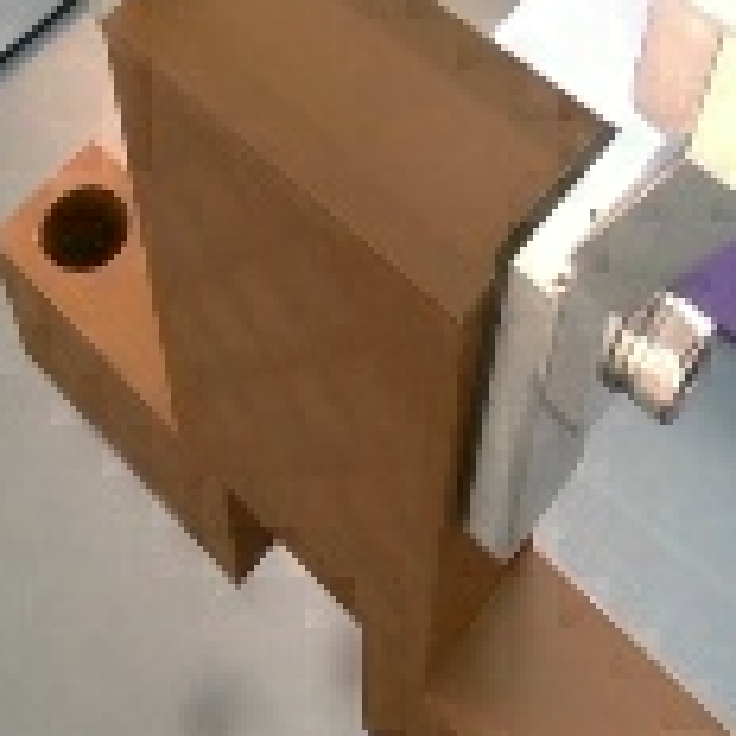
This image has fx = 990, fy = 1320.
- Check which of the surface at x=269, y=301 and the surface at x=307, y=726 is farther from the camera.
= surface at x=307, y=726
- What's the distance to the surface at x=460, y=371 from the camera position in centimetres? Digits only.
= 10.8
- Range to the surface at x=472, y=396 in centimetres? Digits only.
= 11.4
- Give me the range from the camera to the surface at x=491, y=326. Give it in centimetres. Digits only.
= 11.0
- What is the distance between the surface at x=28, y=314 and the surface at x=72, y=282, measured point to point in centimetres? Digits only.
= 1.8
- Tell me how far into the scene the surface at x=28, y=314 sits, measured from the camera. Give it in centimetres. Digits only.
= 21.0
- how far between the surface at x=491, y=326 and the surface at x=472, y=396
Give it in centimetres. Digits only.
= 0.7
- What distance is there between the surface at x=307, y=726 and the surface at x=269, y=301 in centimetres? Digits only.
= 28.8
